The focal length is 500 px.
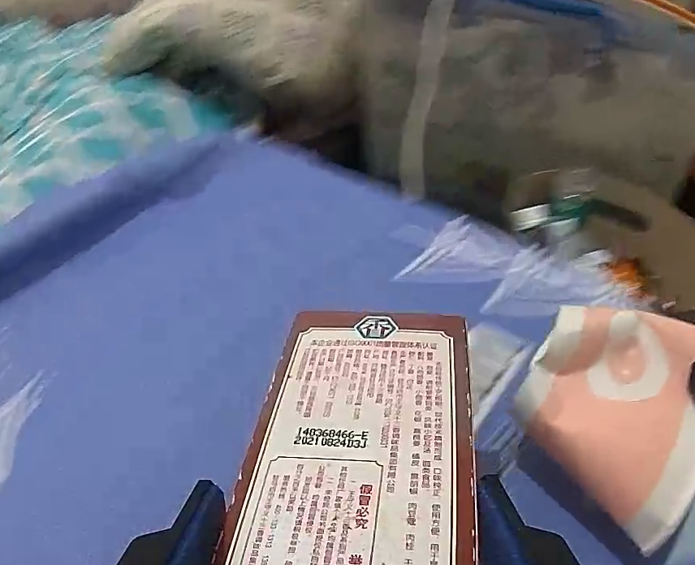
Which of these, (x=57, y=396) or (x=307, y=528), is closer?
(x=307, y=528)

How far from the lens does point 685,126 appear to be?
41.4cm

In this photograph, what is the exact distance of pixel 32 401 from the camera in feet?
0.83

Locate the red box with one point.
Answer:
[362,498]

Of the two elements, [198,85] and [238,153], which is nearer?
[238,153]

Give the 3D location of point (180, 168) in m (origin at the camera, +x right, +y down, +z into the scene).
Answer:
(-0.157, -0.112, 0.449)

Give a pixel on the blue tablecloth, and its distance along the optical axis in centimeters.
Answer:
(4,550), 17.4 centimeters

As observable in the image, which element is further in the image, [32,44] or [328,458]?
[32,44]

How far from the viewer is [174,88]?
2.200ft

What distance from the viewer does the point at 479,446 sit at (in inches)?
8.63

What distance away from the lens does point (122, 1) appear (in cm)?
132.0

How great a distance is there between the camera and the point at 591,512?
0.19 metres

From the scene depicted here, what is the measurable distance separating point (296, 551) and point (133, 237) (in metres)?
0.35

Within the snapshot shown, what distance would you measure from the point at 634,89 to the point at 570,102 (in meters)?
0.08

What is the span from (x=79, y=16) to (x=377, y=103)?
145.4 centimetres

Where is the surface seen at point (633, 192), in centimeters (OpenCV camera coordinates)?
(30.6, -10.9, 47.2)

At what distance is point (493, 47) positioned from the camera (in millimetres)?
484

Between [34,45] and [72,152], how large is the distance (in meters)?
1.25

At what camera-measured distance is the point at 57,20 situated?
4.685ft
